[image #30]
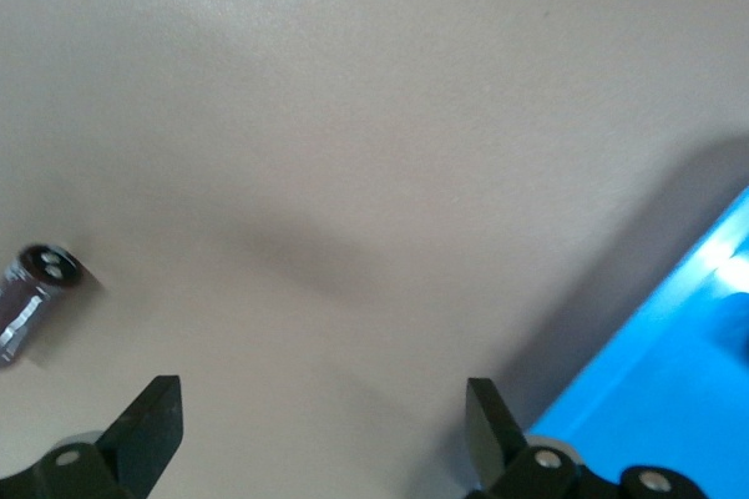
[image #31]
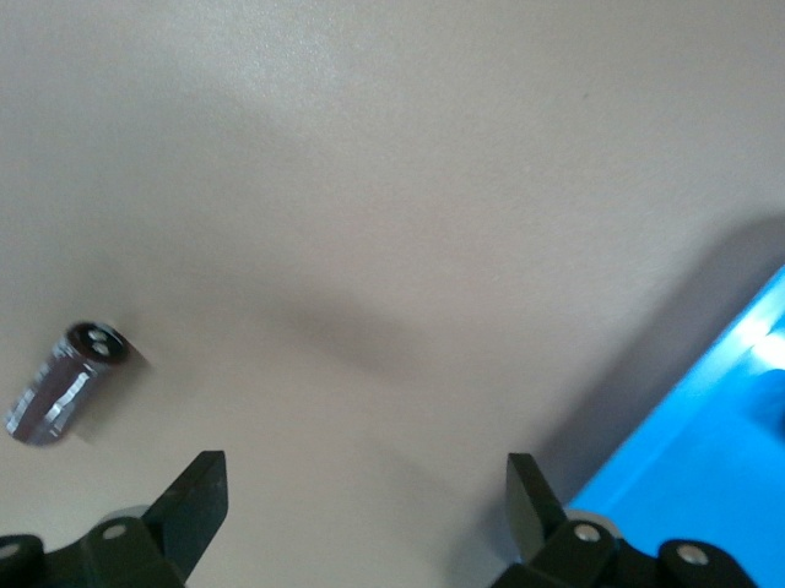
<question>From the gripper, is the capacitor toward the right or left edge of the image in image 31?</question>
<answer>left</answer>
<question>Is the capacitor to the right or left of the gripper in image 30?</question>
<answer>left</answer>
